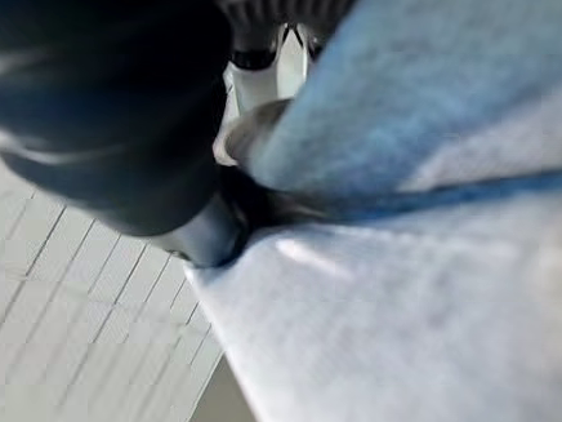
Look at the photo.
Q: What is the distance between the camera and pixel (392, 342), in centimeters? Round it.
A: 7 cm
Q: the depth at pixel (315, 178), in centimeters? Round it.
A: 9 cm
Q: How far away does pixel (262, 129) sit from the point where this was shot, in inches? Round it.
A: 4 in
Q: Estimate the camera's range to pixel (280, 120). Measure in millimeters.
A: 94 mm
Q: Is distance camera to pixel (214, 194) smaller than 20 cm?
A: Yes
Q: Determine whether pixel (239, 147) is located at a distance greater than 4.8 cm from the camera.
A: Yes
